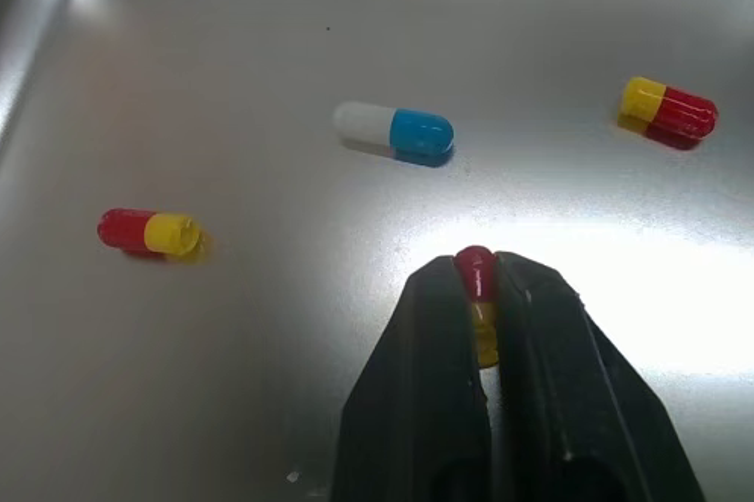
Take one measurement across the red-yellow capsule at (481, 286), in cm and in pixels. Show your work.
Physical size ≈ 2.0 cm
Opposite edges: (472, 246), (497, 355)
Apparent size = √((497 - 472)² + (355 - 246)²) = 112 px
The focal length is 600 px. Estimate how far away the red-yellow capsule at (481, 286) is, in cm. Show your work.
Depth = focal length × physical size / apparent size = 600 × 2.0 / 112 = 10.7 cm
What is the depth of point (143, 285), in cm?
11.5
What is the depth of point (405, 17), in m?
0.133
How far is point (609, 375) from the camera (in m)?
0.069
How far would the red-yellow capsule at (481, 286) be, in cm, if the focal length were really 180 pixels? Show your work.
Depth = focal length × physical size / apparent size = 180 × 2.0 / 112 = 3.2 cm
